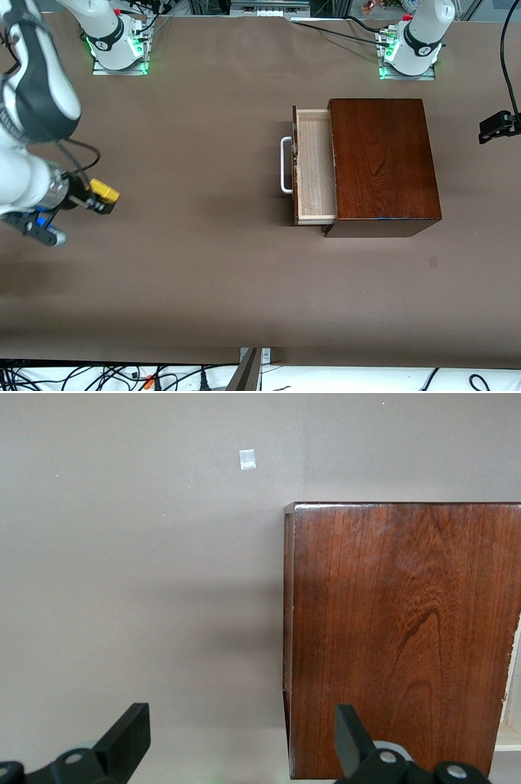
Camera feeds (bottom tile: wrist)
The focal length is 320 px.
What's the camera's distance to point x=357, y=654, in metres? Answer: 0.363
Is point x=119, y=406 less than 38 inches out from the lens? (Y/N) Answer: Y
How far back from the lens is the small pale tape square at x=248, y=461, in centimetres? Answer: 51.3
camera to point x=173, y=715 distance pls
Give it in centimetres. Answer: 62.0
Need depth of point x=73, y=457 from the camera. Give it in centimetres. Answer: 51.2
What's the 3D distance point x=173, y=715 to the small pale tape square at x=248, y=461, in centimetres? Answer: 49.4
